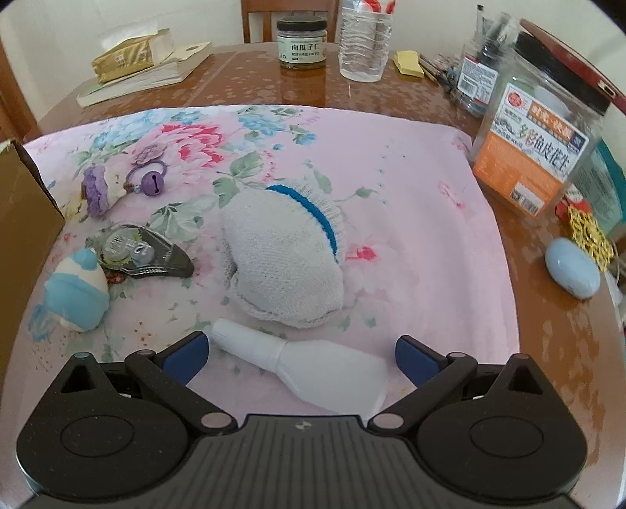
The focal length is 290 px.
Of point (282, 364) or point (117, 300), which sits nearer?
point (282, 364)

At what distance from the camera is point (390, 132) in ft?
0.827

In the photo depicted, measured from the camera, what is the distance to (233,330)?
0.470 ft

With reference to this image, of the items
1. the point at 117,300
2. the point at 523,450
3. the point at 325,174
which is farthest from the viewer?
the point at 325,174

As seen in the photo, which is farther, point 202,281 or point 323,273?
point 202,281

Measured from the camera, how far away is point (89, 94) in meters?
0.344

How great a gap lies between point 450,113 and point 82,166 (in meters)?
0.449

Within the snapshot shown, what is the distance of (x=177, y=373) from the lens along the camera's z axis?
101 mm

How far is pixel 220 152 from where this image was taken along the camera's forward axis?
243 mm

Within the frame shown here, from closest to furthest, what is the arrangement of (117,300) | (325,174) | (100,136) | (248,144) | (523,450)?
1. (523,450)
2. (117,300)
3. (325,174)
4. (248,144)
5. (100,136)

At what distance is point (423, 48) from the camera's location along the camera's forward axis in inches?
33.57

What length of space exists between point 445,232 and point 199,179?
0.197 m

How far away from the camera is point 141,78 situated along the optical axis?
339 mm

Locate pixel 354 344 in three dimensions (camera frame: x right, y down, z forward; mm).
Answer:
(28, 41, 153)

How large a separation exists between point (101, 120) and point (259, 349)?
42.4 centimetres

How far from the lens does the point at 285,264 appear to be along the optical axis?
0.439ft

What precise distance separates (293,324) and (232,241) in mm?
51

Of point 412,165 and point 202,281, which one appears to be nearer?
point 202,281

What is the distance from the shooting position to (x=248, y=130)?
0.257m

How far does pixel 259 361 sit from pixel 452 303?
11.9cm

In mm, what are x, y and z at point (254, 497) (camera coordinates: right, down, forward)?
(-8, 35, 34)

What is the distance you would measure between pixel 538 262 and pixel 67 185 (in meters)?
0.468

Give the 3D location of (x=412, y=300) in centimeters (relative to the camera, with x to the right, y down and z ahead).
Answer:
(6.5, 1.9, 16.5)
